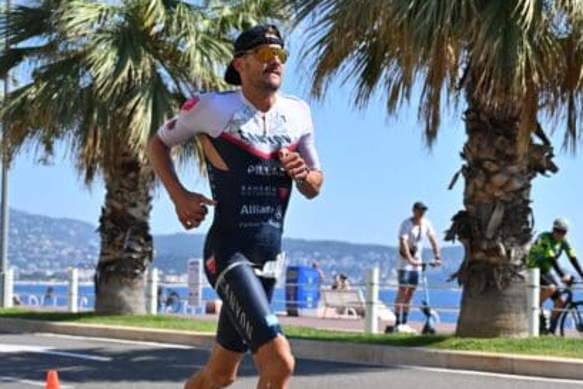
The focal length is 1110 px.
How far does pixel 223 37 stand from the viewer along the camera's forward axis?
19.7m

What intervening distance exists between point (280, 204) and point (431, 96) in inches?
405

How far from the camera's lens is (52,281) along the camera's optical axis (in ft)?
87.9

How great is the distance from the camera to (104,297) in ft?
66.3

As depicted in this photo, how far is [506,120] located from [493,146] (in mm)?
359

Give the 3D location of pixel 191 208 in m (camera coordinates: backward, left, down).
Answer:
(-4.70, 0.42, 0.06)

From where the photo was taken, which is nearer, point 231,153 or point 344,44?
point 231,153

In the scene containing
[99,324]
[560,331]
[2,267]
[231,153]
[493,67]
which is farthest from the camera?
[2,267]

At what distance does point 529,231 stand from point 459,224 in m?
0.87

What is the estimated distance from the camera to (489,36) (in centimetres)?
1292

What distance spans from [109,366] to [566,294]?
6.67 metres

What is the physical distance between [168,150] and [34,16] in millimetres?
15208

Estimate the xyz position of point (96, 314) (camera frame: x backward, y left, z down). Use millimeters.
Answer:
(-20064, 3571, 2190)

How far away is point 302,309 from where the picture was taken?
104ft

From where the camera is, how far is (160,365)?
1230 cm

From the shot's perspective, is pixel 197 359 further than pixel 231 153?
Yes

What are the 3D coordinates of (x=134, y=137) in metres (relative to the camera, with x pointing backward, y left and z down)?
(-17.93, 2.54, -0.93)

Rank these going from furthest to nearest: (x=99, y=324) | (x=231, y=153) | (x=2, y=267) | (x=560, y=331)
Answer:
(x=2, y=267), (x=99, y=324), (x=560, y=331), (x=231, y=153)

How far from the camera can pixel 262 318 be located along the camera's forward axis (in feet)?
14.5

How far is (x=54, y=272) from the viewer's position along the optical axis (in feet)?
93.6

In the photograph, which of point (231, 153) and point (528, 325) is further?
point (528, 325)

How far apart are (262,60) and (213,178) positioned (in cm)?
55

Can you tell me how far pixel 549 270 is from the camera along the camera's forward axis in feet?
50.6
